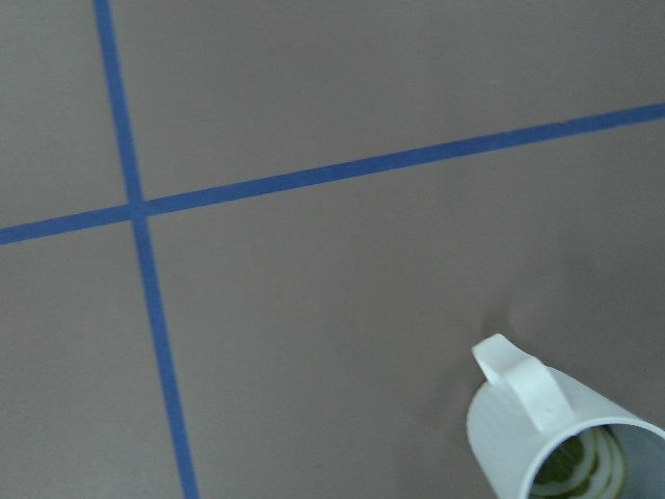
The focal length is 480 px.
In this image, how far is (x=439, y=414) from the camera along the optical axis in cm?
30.7

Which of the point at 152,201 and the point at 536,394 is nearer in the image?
the point at 536,394

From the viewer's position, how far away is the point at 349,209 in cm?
30.2

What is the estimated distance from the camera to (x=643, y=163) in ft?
0.99

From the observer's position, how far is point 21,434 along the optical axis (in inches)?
12.07

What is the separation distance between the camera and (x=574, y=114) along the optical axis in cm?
29.9

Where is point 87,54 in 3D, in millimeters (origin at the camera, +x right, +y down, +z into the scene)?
(-151, -122, 296)

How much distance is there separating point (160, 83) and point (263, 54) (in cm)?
6.6

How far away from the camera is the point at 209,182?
0.985ft

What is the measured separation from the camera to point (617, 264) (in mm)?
304

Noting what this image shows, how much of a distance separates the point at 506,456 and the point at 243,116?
0.791 ft

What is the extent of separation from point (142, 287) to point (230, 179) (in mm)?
87

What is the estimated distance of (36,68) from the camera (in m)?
0.30

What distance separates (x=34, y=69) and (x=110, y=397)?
0.688 feet

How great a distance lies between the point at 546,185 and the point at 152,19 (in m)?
0.26

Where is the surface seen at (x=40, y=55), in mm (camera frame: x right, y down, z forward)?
(-180, -121, 296)

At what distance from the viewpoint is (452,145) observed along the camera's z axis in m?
0.30

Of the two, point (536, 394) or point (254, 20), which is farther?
point (254, 20)

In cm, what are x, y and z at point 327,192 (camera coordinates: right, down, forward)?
(-0.3, -3.7, 30.1)

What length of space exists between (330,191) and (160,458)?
201mm
